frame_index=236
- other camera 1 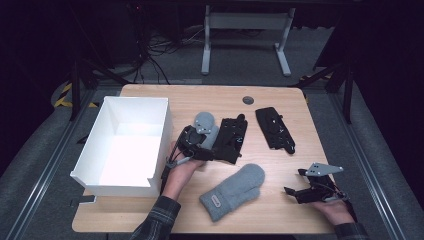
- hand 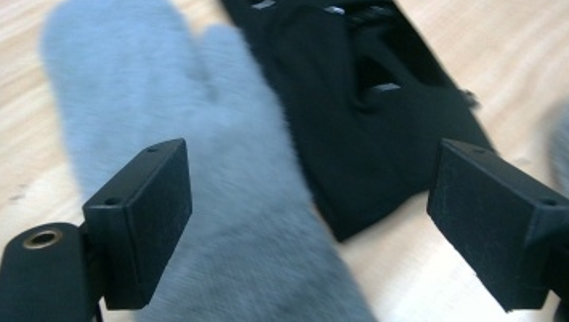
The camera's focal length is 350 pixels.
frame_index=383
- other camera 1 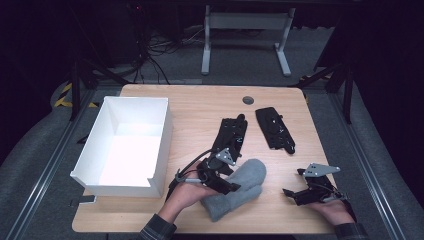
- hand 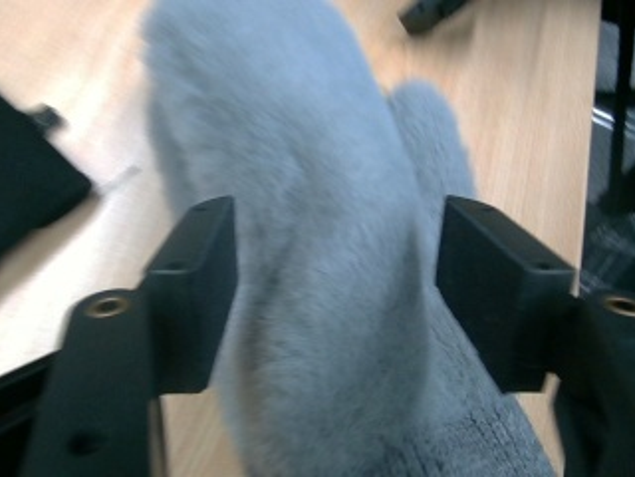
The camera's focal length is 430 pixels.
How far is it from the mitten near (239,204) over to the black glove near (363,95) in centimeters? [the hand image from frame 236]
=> 8.2
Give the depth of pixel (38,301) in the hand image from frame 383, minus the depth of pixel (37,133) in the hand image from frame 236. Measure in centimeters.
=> -3.3
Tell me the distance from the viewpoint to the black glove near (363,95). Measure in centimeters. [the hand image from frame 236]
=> 17.6
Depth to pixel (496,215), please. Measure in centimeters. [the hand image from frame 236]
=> 7.9
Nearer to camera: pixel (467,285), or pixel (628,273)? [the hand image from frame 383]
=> pixel (467,285)
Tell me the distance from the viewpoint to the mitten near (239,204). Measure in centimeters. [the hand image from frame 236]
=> 15.7
